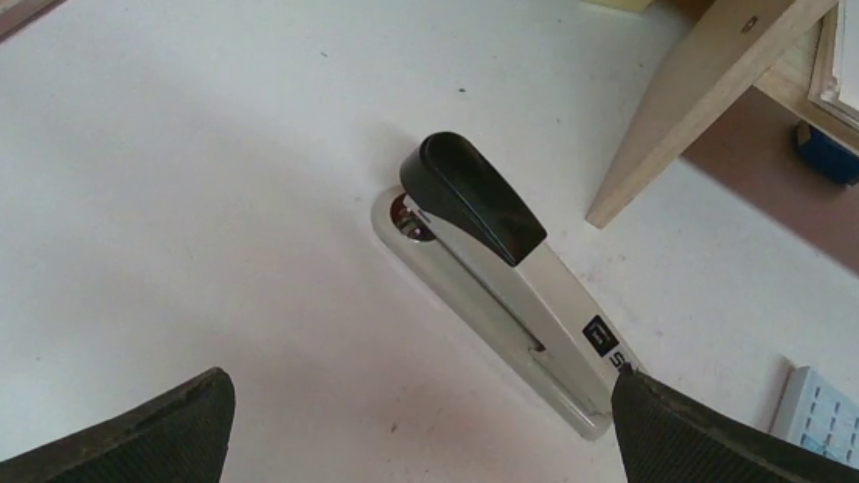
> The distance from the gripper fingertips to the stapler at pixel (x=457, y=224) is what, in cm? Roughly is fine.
The fingertips are 12 centimeters from the stapler at pixel (x=457, y=224).
